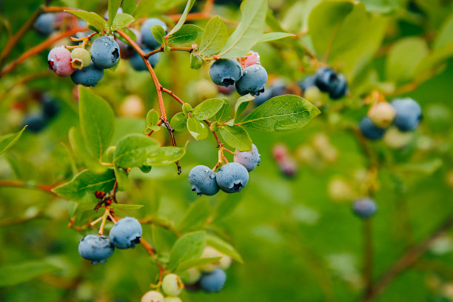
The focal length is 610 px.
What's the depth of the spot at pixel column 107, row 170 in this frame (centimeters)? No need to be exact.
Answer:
Roughly 27 cm.
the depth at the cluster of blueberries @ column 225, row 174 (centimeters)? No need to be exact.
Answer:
Approximately 27 cm.
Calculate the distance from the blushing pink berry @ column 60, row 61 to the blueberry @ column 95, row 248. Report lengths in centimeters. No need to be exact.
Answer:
Roughly 9 cm in a straight line.
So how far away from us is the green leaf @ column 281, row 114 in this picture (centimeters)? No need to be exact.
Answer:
28 cm from the camera.
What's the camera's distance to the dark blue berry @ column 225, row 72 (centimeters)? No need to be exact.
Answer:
It's about 27 cm away.
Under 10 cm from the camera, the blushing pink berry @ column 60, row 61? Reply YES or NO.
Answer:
NO.
